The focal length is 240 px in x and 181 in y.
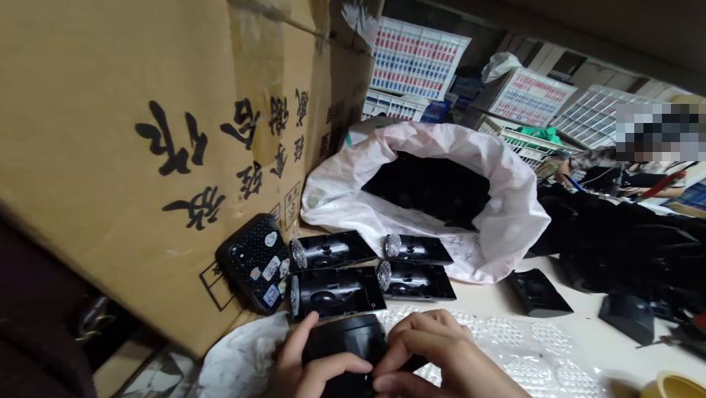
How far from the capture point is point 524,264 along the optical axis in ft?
1.57

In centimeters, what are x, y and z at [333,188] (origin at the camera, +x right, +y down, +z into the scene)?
(-2.7, -1.9, 38.9)

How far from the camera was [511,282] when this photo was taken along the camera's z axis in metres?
0.38

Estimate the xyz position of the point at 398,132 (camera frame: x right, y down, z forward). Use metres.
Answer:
(0.064, -0.118, 0.342)

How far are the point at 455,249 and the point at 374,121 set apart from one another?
1.174 feet

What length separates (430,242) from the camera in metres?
0.44

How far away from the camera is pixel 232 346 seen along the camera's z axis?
0.741ft

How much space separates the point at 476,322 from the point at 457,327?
0.18 metres

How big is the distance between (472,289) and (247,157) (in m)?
0.41

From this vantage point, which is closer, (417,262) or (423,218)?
(417,262)

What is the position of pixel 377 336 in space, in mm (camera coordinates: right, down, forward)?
(23, 171, 203)

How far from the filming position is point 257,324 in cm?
24.8

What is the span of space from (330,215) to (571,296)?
1.680 ft

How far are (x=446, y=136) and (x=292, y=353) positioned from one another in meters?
0.37

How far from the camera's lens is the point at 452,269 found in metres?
0.40

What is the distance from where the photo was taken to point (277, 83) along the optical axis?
8.29 inches

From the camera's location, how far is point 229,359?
0.21 metres

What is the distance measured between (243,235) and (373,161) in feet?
0.75

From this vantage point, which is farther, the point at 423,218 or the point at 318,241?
the point at 423,218

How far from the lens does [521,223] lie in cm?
36.3
